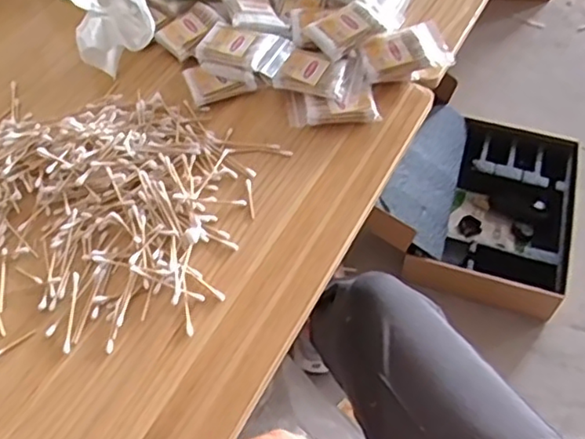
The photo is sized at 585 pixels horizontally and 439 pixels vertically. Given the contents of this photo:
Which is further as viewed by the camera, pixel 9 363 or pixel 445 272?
pixel 445 272

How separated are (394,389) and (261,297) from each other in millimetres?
141

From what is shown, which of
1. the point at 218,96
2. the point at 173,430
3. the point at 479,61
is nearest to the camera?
the point at 173,430

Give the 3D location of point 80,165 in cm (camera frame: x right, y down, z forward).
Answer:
(-21.2, -5.4, 60.5)

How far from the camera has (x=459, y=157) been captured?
120.8 centimetres

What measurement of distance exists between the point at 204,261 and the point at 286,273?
0.077 meters

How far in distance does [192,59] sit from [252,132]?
0.124 m

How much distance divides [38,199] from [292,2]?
0.378 metres

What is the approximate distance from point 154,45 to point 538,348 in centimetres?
78.8

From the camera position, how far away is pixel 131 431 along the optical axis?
0.488 m

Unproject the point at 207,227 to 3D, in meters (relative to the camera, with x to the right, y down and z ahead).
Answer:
(-0.082, 0.008, 0.589)

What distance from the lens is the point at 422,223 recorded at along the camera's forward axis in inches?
43.16

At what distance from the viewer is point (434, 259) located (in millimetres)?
1074

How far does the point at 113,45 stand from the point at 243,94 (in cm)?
16.1

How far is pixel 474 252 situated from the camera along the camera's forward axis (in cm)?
110.3

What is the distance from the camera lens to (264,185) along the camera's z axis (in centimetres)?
62.2

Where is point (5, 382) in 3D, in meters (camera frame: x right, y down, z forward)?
(-0.236, 0.134, 0.504)

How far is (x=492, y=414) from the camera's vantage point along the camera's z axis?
518mm

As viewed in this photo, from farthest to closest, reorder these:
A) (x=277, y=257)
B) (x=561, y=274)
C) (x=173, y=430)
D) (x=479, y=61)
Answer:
1. (x=479, y=61)
2. (x=561, y=274)
3. (x=277, y=257)
4. (x=173, y=430)

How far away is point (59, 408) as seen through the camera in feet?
1.624

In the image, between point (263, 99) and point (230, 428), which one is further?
point (263, 99)

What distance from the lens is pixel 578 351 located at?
107.7cm

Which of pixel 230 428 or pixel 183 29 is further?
pixel 183 29
